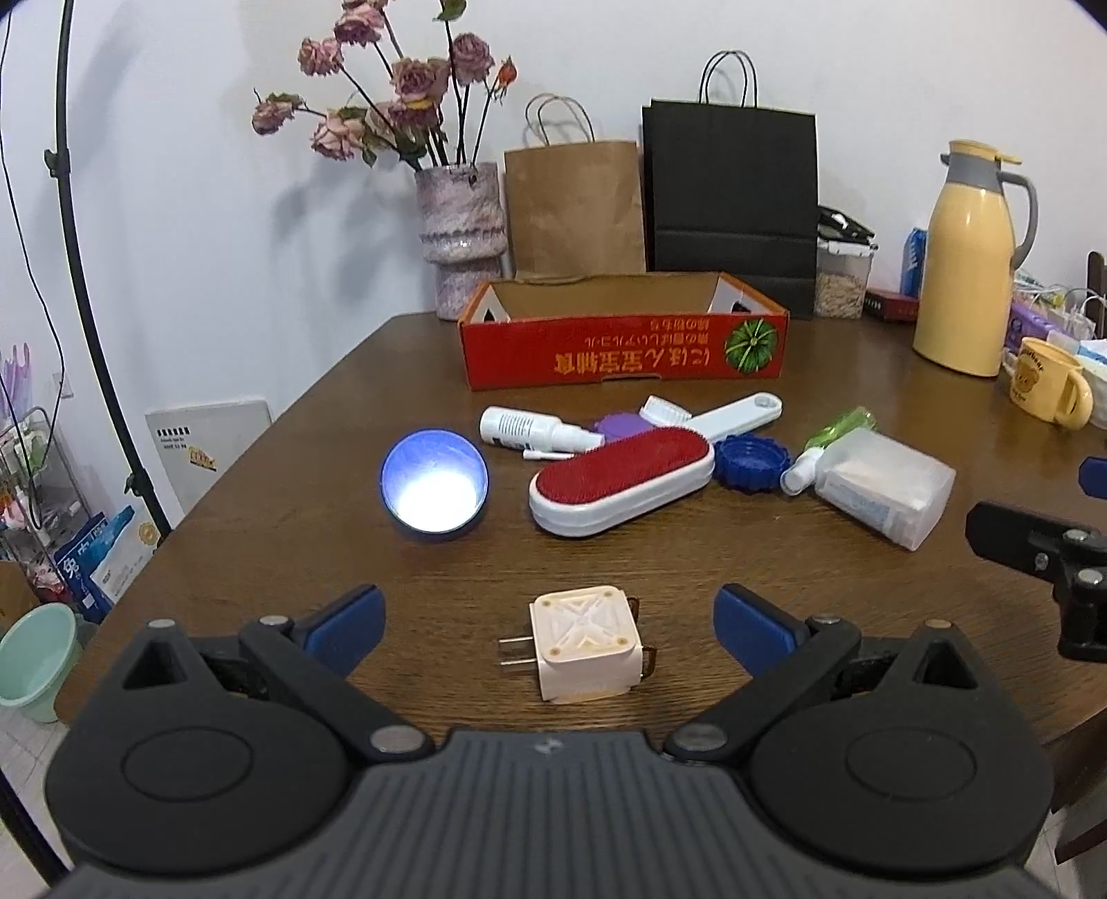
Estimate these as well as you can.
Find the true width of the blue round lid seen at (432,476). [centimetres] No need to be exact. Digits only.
6
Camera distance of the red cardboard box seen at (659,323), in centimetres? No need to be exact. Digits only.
47
